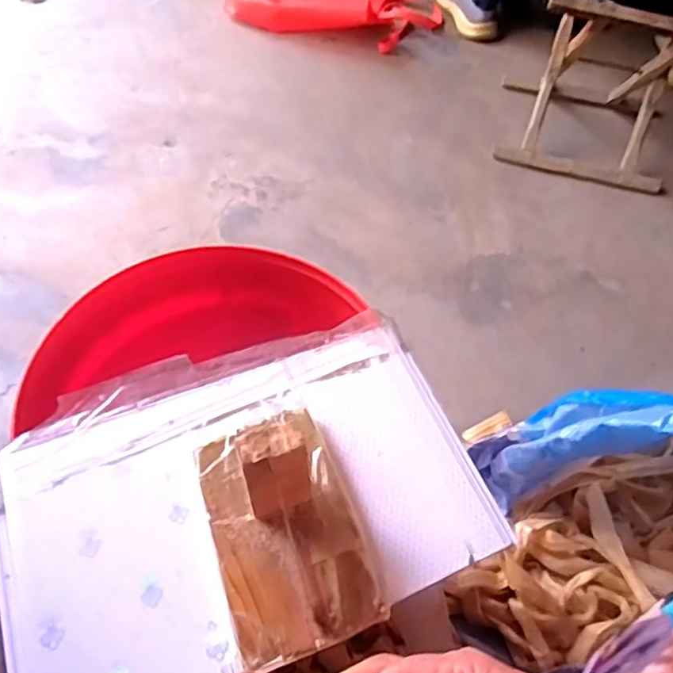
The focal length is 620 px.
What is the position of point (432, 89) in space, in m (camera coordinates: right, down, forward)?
(0.197, -0.509, 1.261)

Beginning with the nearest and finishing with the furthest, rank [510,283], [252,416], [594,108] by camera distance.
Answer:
[252,416]
[510,283]
[594,108]

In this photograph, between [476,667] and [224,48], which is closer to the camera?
[476,667]

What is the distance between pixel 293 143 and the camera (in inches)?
45.08

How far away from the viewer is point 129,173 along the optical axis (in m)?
1.073

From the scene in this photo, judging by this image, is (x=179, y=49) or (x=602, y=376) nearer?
(x=602, y=376)

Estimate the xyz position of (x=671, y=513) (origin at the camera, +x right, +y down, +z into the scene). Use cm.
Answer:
(40.1, 21.2, 74.4)

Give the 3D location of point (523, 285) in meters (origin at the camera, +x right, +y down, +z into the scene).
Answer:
(0.303, -0.082, 1.000)

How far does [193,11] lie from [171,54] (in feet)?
0.503

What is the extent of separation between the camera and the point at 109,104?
1180 mm

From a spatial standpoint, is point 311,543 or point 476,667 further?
point 311,543

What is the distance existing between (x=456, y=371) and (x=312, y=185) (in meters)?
0.422

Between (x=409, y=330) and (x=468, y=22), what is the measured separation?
82.6 centimetres

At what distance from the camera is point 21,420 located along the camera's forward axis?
17.94 inches

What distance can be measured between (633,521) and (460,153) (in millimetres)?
707

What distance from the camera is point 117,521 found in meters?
0.401

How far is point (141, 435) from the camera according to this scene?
43.8cm

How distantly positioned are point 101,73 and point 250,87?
0.301m

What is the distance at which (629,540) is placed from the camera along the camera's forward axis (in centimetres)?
73.3

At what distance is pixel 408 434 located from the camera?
0.448m

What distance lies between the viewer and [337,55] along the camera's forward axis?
51.33 inches

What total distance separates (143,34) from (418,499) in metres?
1.246

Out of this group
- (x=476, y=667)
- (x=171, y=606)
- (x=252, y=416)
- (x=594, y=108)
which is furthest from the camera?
(x=594, y=108)
